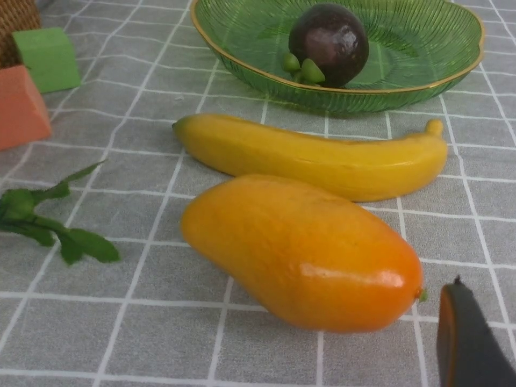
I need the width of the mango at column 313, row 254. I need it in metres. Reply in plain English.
For the mango at column 313, row 254, the width is 0.063 m.
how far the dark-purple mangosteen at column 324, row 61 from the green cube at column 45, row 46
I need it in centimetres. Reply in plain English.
Between the dark-purple mangosteen at column 324, row 61 and the green cube at column 45, row 46, the distance is 19.9 cm.
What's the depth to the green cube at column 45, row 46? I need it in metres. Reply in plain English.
The range from the camera to the green cube at column 45, row 46 is 0.348 m.
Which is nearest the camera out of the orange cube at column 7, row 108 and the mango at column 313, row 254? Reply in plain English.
For the orange cube at column 7, row 108 versus the mango at column 313, row 254, closer to the camera is the mango.
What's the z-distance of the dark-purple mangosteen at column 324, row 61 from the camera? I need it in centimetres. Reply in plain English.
Relative to the camera, the dark-purple mangosteen at column 324, row 61 sits at a depth of 36.3 cm.
